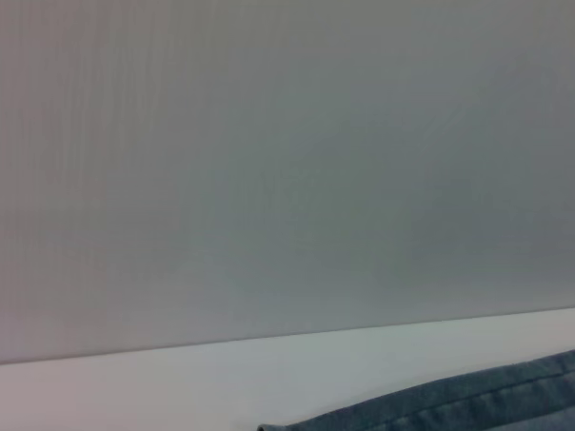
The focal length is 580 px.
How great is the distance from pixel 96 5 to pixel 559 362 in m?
0.372

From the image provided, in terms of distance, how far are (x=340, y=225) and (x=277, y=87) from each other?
10.0 centimetres

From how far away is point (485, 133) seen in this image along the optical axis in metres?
0.326

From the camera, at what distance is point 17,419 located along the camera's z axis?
0.936 ft

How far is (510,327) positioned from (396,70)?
25.3 centimetres

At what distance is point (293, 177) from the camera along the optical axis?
0.982ft

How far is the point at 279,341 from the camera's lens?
372 mm

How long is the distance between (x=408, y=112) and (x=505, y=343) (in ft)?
0.709

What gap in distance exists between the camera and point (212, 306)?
337 millimetres

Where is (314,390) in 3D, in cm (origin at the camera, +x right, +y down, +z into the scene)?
(1.6, 10.4, 34.6)

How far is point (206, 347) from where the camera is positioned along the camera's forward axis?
35.2 cm

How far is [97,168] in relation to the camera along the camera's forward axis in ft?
0.846

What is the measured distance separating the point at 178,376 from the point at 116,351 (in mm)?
38

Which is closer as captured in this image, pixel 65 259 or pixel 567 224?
pixel 65 259

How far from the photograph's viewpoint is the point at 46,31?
0.216 metres

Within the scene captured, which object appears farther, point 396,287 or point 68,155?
point 396,287

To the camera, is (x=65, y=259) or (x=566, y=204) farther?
(x=566, y=204)

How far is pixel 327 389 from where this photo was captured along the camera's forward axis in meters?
0.349

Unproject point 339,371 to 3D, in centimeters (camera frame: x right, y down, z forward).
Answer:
(3.2, 9.8, 36.3)

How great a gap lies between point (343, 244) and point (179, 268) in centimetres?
9.7

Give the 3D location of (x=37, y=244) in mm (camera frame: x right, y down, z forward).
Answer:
(-116, 13, 271)
